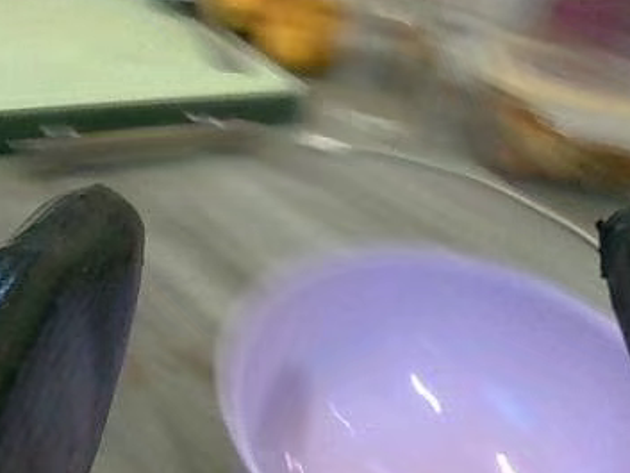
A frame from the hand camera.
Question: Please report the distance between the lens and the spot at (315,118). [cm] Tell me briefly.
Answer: 50.2 cm.

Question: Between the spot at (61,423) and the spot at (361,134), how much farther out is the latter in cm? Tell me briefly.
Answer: 40.8 cm more distance.

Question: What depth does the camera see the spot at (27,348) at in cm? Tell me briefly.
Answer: Maybe 6.5 cm.

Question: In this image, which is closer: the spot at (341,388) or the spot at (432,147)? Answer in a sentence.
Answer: It's the spot at (341,388).

